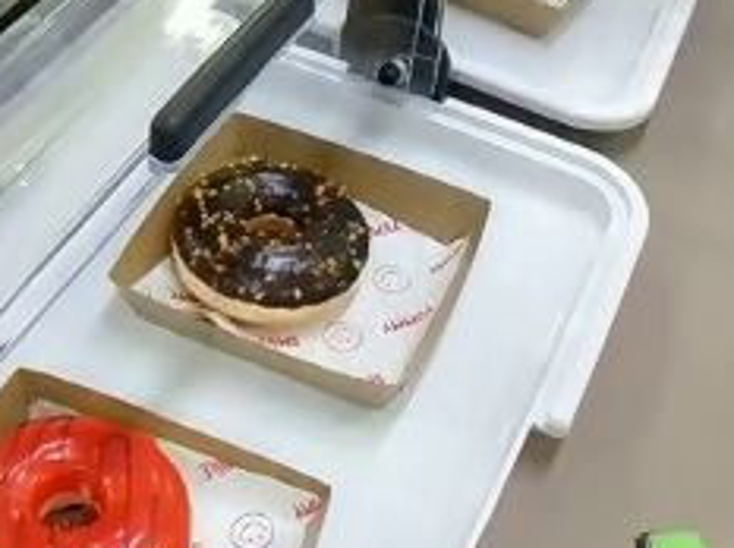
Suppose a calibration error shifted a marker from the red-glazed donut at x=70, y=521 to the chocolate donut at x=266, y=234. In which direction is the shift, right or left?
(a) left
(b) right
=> b
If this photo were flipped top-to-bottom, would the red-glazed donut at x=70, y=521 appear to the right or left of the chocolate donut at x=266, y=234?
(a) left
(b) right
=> a
